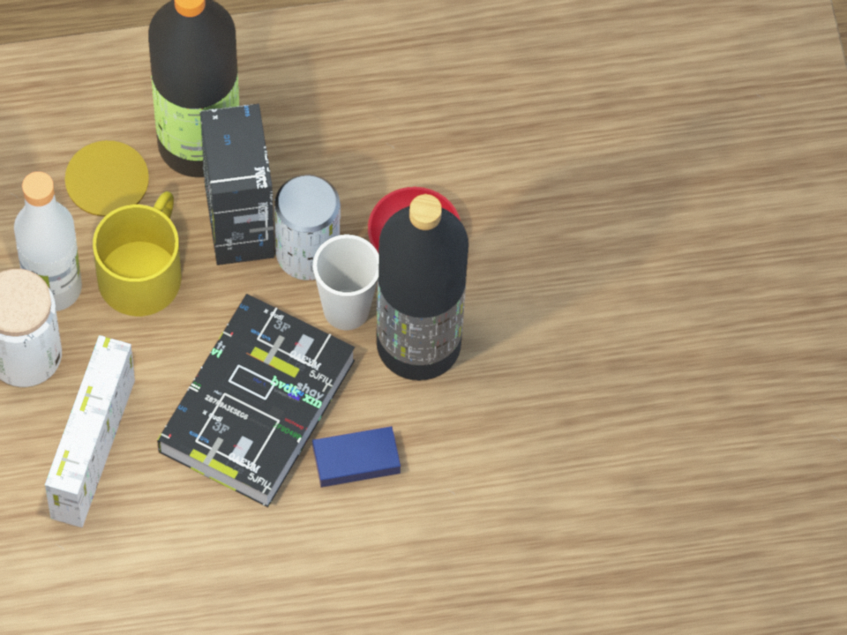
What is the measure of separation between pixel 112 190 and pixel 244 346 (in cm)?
24.0

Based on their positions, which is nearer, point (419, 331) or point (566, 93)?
point (419, 331)

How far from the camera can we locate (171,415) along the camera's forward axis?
13.042 feet

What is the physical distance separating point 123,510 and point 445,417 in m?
0.342

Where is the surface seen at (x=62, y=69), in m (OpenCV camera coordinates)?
(-0.384, -0.264, 4.139)

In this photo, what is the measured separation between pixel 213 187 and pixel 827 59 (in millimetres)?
711

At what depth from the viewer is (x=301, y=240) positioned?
12.964 ft

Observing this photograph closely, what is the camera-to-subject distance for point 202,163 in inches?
159.84

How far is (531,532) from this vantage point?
393.1 centimetres

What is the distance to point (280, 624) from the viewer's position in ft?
12.742

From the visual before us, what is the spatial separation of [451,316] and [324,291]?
14.1cm

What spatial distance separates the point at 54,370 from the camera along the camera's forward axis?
13.065 ft

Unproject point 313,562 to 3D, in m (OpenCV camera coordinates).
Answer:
(-0.110, 0.246, 3.912)

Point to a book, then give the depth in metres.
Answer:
(256, 399), 3.947 metres

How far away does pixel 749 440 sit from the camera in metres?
3.978

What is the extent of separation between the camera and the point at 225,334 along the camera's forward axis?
3977 millimetres
